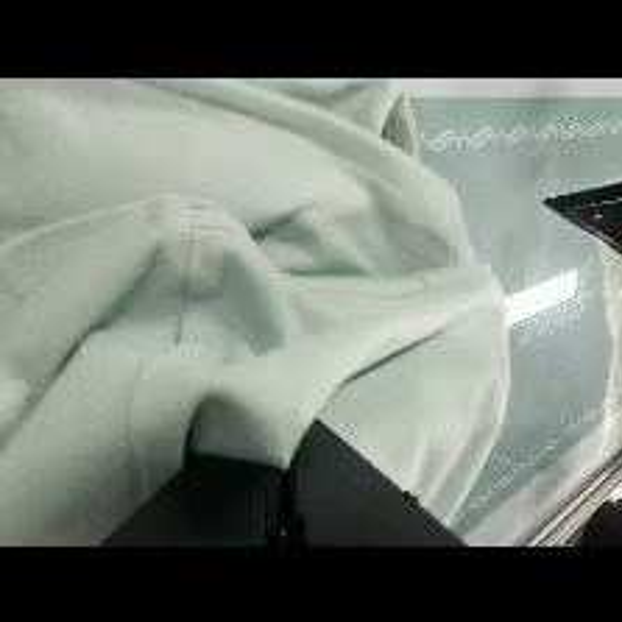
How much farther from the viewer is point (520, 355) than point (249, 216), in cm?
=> 20.6 cm behind.
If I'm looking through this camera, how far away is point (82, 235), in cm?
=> 18.1 cm or so.
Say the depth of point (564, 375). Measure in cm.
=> Close to 48.9 cm.
